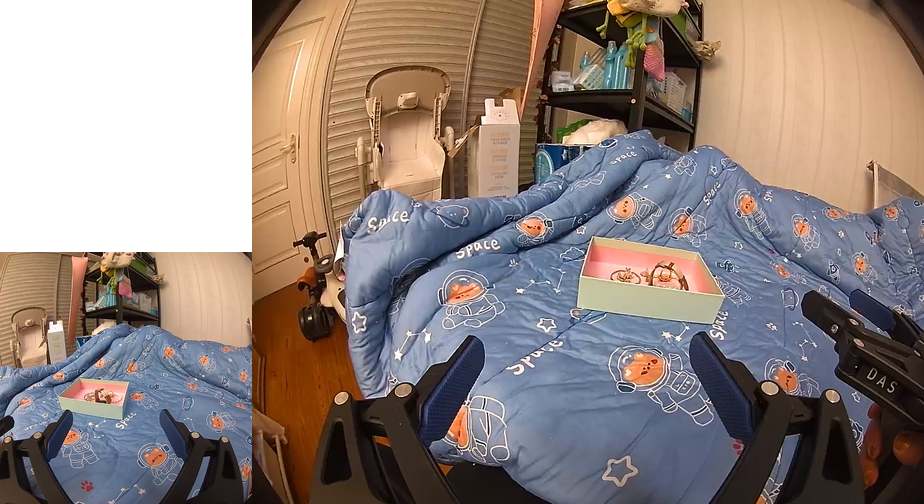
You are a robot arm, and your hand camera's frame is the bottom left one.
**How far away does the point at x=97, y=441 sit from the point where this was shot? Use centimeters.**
23.6

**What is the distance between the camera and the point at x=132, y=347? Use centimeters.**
53.0

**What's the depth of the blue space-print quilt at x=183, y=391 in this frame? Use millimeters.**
452

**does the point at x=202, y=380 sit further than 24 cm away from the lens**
yep

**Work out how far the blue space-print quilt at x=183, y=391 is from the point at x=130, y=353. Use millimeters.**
288

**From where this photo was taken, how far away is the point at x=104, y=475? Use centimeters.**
15.4

